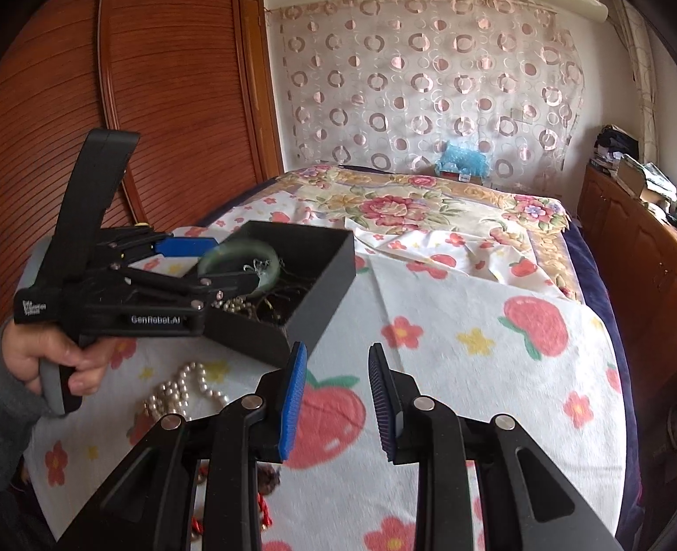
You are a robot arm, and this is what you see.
How far back from the lens is point column 167, row 87, in inches?
27

Is it more than 120 inches from the camera to point column 468, row 92? True or false?
false

Camera-to-black open box range, in inches? (Use can't see it if it's out of view.)
8

